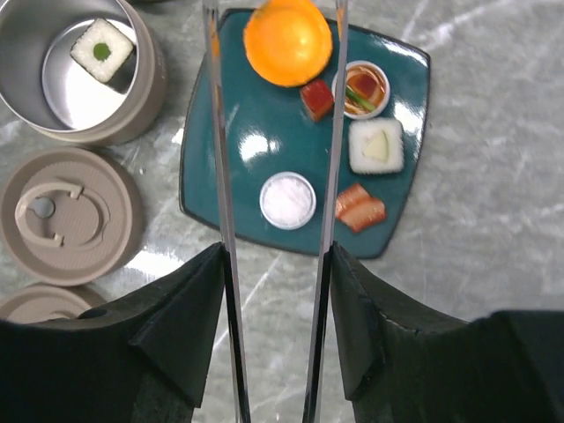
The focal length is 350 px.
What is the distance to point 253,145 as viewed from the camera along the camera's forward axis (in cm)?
28.1

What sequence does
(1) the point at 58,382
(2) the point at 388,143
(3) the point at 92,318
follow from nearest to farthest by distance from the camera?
1. (1) the point at 58,382
2. (3) the point at 92,318
3. (2) the point at 388,143

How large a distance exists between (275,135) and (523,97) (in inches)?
8.41

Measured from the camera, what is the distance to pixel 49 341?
4.5cm

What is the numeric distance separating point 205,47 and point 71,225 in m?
0.187

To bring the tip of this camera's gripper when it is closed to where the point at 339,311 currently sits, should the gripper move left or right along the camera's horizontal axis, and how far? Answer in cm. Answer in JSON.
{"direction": "right", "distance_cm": 2.3}

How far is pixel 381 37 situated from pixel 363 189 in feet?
0.394

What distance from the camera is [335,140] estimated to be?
0.279 m

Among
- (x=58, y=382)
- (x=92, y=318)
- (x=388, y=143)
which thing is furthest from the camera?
(x=388, y=143)

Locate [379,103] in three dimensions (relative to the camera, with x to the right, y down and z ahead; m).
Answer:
(0.068, -0.080, 0.261)

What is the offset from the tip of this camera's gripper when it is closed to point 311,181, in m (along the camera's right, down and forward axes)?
(0.024, -0.041, 0.134)

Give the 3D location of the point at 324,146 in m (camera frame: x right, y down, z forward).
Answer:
(0.029, -0.051, 0.284)

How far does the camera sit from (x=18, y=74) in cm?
26.2

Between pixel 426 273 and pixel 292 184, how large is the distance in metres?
0.142

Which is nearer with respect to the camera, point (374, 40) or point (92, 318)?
point (92, 318)

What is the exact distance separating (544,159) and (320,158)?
193mm

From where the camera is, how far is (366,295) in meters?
0.089

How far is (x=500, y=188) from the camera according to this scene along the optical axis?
0.966 feet

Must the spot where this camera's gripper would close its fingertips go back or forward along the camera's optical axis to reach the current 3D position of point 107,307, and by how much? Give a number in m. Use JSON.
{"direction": "back", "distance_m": 0.067}

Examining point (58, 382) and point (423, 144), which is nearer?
point (58, 382)

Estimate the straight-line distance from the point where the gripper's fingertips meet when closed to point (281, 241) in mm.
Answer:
131

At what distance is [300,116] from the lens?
0.927ft

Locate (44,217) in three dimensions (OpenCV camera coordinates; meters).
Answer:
(-0.201, 0.006, 0.282)

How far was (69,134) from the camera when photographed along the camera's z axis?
0.824ft

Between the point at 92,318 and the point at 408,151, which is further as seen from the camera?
the point at 408,151

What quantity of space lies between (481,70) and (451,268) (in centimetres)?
17.0

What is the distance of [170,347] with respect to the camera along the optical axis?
83 millimetres
